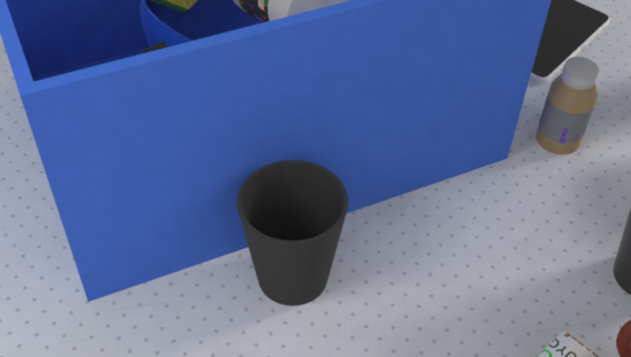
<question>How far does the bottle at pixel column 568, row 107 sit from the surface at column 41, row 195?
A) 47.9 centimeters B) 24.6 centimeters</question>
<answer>A) 47.9 centimeters</answer>
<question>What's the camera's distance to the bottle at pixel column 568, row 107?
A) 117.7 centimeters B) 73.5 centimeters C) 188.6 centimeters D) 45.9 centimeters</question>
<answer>B) 73.5 centimeters</answer>
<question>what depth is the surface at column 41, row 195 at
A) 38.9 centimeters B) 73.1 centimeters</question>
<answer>B) 73.1 centimeters</answer>
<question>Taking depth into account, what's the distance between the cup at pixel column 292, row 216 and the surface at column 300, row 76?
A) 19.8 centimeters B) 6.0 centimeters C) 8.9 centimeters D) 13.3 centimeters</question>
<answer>D) 13.3 centimeters</answer>
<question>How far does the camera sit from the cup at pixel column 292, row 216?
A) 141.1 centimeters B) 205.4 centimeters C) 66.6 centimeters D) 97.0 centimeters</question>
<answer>C) 66.6 centimeters</answer>
